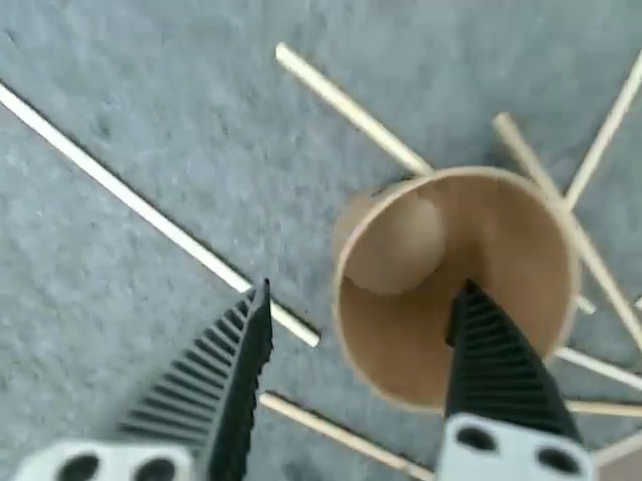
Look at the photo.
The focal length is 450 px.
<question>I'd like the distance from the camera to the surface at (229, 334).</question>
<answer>The camera is 11.1 centimetres from the surface at (229, 334).</answer>
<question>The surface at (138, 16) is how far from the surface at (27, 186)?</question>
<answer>My estimate is 8.9 centimetres.</answer>
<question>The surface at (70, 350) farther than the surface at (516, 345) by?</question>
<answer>Just about 10.8 centimetres.</answer>
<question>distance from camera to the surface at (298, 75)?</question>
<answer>20.0 centimetres, roughly.</answer>
